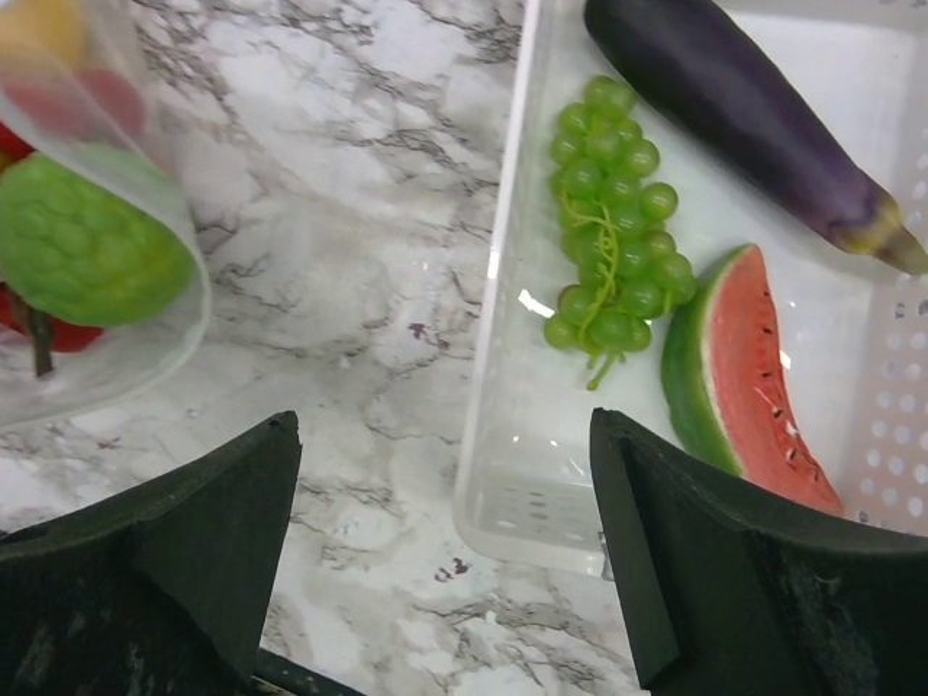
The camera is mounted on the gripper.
(1) Moving the purple eggplant which way, right or left, would make it more off-centre in the picture?
Solution: right
(2) If the right half of the photo were blacked out, could you still see the purple eggplant?
Solution: no
(3) In a left-to-right scan of the image, is the white basket at column 856, row 54 met before or after the midpoint?
Solution: after
